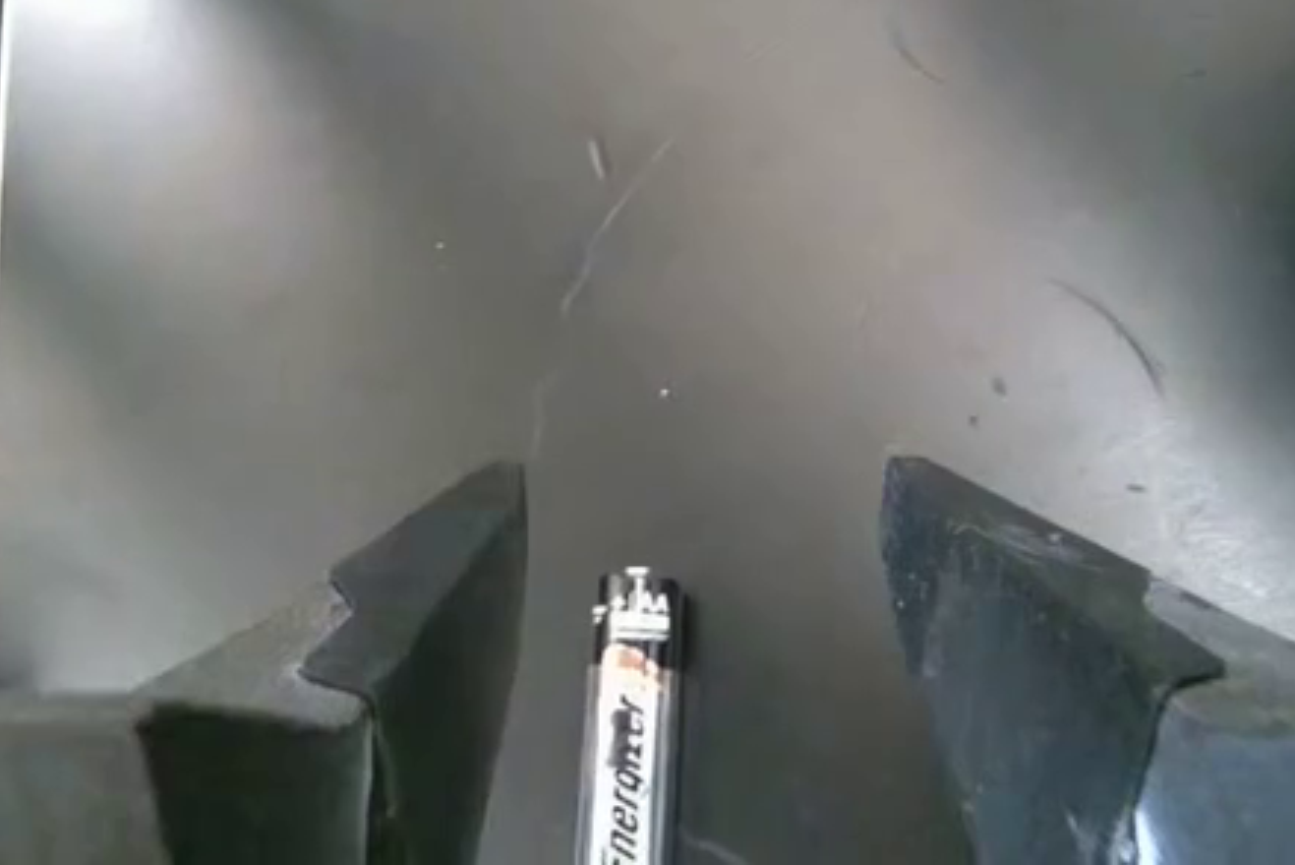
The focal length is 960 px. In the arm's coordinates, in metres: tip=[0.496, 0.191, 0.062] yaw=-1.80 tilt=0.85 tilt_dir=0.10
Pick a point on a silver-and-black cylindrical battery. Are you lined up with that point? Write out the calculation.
Silver-and-black cylindrical battery: pixel (629, 763)
Where the gripper would land if lowered vertically: (788, 589)
Error right in the picture: about -0.024 m
Error up in the picture: about -0.027 m
Picture right, in the arm's axes = (cos(yaw), sin(yaw)) = (cos(-1.80), sin(-1.80)) = (-0.227, -0.974)
Picture up, in the arm's axes = (-sin(yaw), cos(yaw)) = (0.974, -0.227)
Move = error right * picture right + error up * picture up = -0.024 * (-0.227, -0.974) + (-0.027) * (0.974, -0.227) = (-0.021, 0.030) m
New position = tip + move = (0.496, 0.191) + (-0.021, 0.030) = (0.475, 0.221) m
Length of the move = sqrt((-0.021)^2 + 0.030^2) = 0.037 m
Lined up (within 0.02 m)? 0.037 >= 0.02, so no
